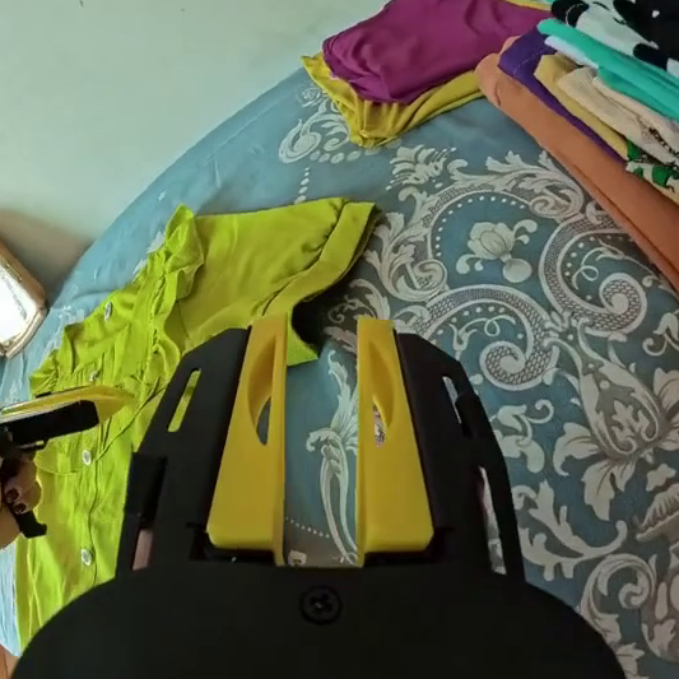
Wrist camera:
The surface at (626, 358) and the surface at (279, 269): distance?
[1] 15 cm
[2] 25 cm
2
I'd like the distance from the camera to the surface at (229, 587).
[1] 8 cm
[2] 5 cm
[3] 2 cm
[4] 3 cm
2
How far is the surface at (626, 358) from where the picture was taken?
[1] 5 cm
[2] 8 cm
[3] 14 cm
3
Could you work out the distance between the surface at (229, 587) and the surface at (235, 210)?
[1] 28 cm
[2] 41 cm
2
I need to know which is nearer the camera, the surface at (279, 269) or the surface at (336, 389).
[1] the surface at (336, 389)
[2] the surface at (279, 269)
1
